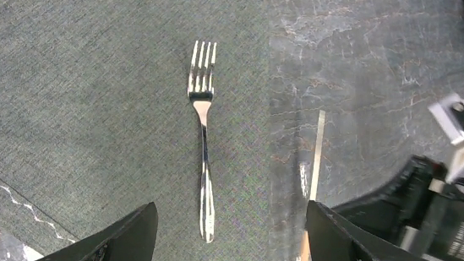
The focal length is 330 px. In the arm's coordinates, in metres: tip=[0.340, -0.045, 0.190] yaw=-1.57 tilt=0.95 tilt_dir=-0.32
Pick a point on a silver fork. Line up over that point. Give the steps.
Silver fork: pixel (200, 90)
Where the gripper would land: (157, 189)
Offset right in the picture ≈ 0.041 m
Offset up in the picture ≈ 0.096 m
Picture right, in the arm's axes = (cos(yaw), sin(yaw)) = (cos(-1.57), sin(-1.57)) = (0.001, -1.000)
Picture up, in the arm's axes = (-sin(yaw), cos(yaw)) = (1.000, 0.001)
Move = offset right × picture right + offset up × picture up = 0.041 × (0.001, -1.000) + 0.096 × (1.000, 0.001) = (0.096, -0.041) m
Target = tip + move = (0.340, -0.045) + (0.096, -0.041) = (0.436, -0.086) m
Distance to move = √(0.096² + (-0.041)²) = 0.104 m
Lined up already (within 0.02 m)? 0.104 ≥ 0.02, so no
